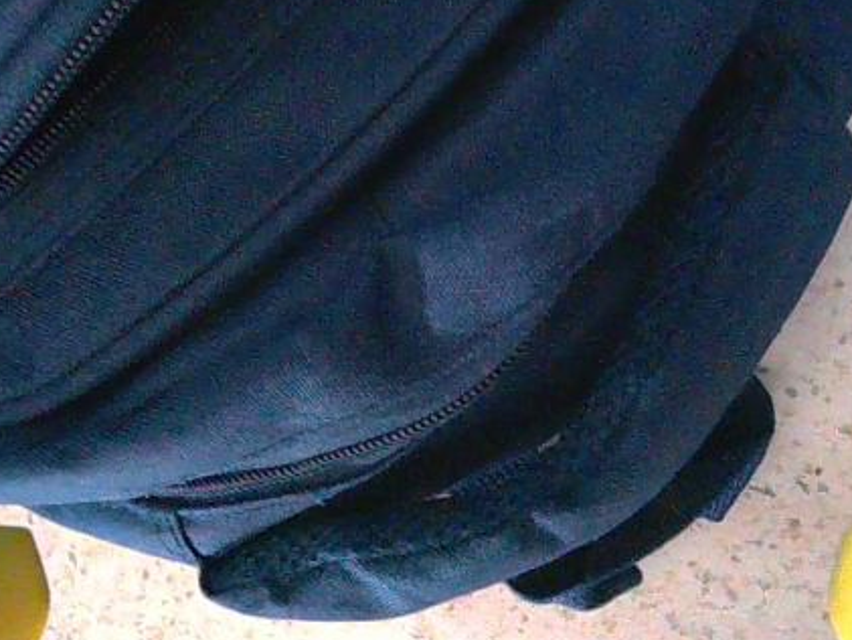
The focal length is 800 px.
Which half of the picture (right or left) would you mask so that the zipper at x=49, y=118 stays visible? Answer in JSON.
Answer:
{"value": "right"}
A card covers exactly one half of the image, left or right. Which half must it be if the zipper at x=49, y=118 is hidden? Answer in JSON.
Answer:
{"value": "left"}
